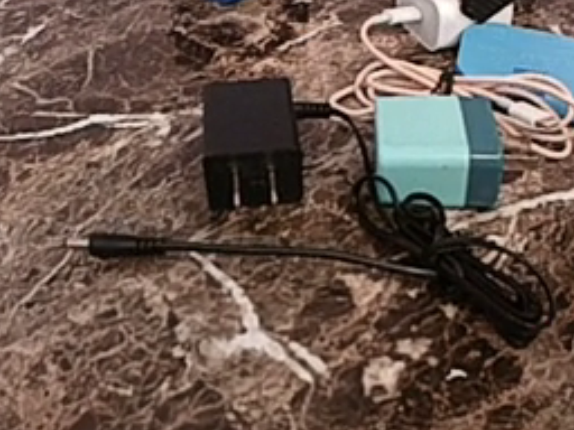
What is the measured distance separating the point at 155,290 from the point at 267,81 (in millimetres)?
96

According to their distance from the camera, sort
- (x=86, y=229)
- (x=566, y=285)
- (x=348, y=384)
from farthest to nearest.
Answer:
(x=86, y=229)
(x=566, y=285)
(x=348, y=384)

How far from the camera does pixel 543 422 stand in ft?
0.692

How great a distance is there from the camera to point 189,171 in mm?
301

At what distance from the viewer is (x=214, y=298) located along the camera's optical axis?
0.251m

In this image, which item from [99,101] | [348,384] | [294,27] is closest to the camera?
[348,384]

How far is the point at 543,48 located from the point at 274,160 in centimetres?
15.1

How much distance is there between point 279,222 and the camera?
0.278m

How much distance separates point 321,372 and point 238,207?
0.078 m

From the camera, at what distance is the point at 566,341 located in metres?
0.233

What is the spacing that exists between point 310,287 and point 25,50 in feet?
0.742

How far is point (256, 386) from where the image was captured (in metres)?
0.225

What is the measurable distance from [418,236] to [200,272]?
75 millimetres

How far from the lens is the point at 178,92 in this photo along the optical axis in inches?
13.55

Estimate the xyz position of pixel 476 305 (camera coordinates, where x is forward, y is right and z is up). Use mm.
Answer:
(240, 61, -28)

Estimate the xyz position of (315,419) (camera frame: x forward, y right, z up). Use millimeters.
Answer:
(215, 8, -59)

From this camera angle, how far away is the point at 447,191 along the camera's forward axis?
272 millimetres

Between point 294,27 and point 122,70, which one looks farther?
point 294,27

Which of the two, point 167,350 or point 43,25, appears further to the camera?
point 43,25

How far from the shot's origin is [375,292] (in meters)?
0.251

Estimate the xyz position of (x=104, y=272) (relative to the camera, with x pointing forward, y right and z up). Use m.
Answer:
(0.263, -0.064, -0.019)

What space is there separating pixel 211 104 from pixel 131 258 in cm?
6.7

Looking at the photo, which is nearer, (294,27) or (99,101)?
(99,101)
